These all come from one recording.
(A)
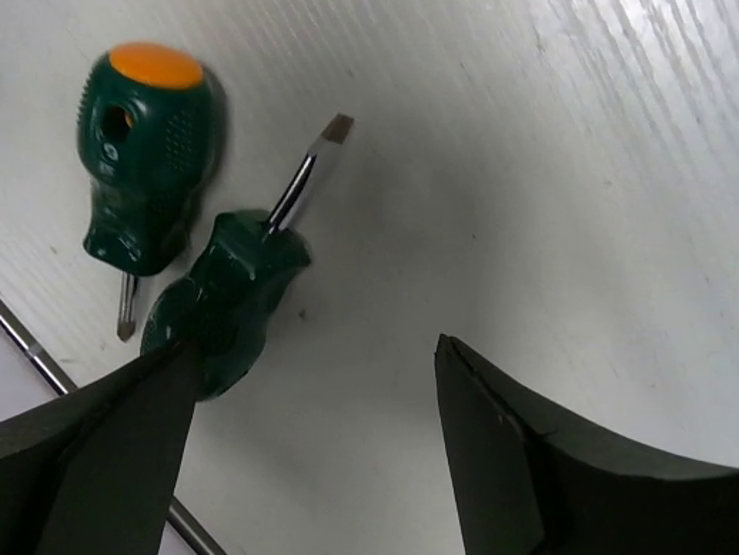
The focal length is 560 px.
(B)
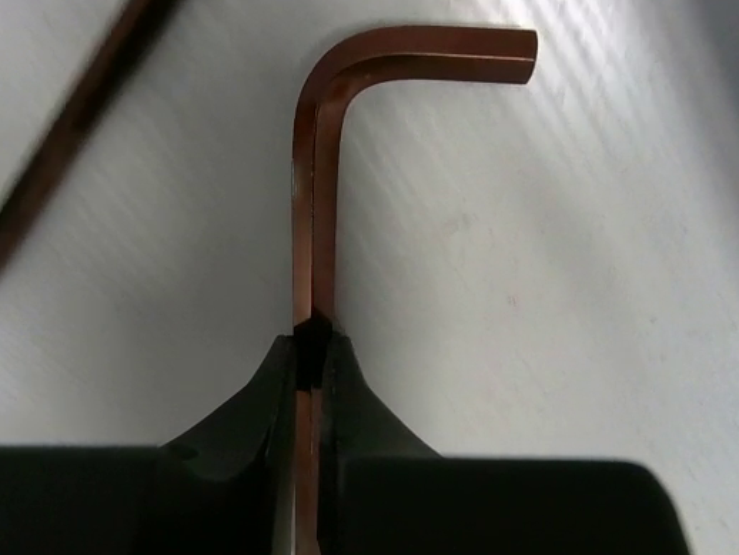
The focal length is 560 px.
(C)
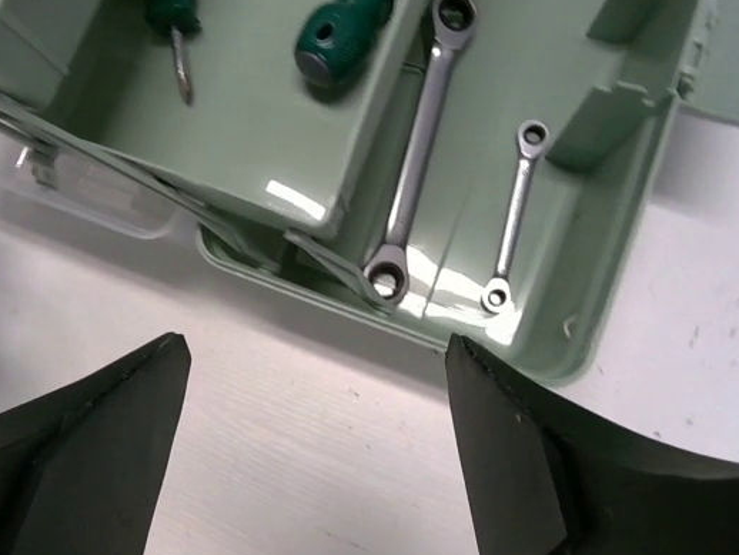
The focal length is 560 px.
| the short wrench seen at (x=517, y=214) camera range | 39 cm. |
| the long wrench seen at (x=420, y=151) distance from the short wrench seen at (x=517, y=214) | 8 cm. |
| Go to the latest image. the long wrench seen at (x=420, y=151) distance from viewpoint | 40 cm. |
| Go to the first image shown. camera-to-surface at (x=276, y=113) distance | 15 cm. |
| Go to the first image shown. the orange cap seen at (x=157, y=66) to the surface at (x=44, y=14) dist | 5 cm. |
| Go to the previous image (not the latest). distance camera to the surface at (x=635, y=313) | 14 cm. |
